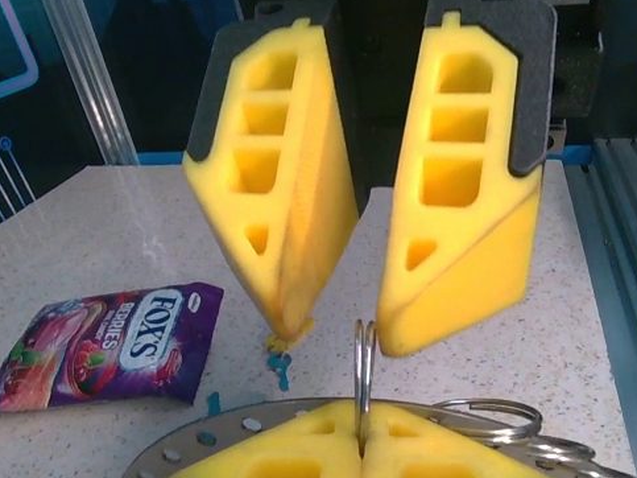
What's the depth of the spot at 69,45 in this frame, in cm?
77.4
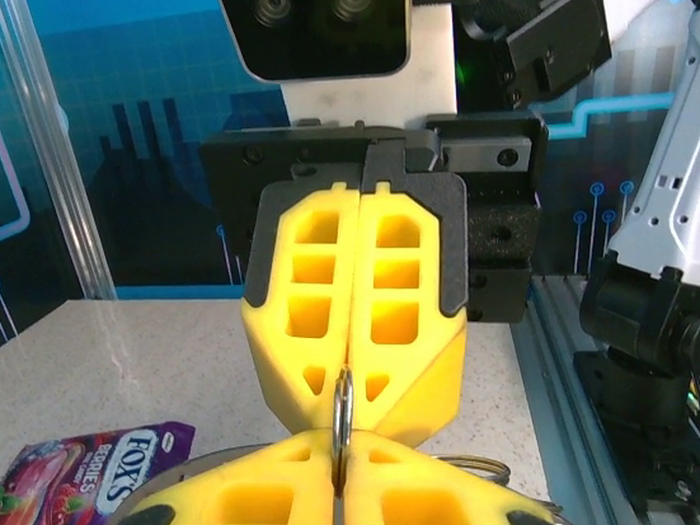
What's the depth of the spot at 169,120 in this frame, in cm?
74.0
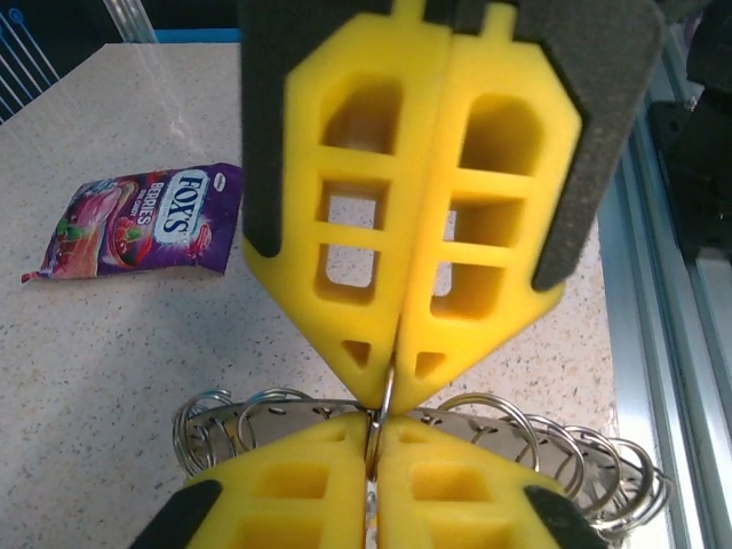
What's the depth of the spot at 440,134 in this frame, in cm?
6.0
